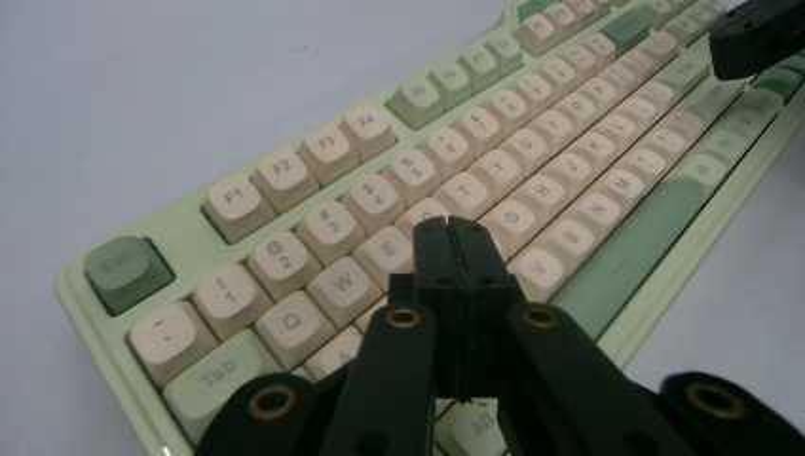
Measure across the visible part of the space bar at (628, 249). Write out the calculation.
Real size ≈ 1.8 cm
Endpoints: (612, 234), (650, 270)
Size in the image = √((650 - 612)² + (270 - 234)²) = 52 px
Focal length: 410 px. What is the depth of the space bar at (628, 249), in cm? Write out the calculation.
Depth = focal length · real size / size in the image = 410 · 1.8 / 52 = 14.2 cm
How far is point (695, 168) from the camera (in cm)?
17.1
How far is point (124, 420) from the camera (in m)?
0.131
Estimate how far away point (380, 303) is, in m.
0.129
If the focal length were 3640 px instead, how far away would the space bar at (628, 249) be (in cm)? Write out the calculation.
Depth = focal length · real size / size in the image = 3640 · 1.8 / 52 = 126.0 cm
